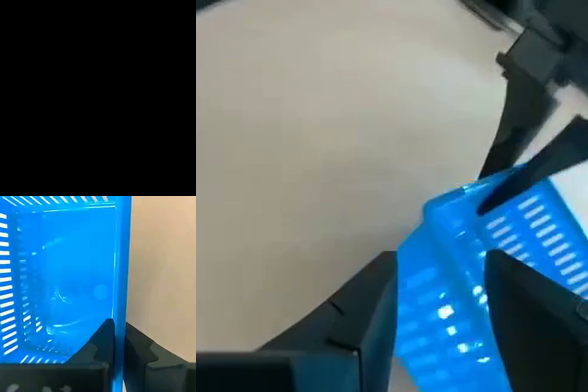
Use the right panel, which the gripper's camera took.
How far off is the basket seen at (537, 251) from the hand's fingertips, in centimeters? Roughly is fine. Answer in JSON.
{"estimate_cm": 9}
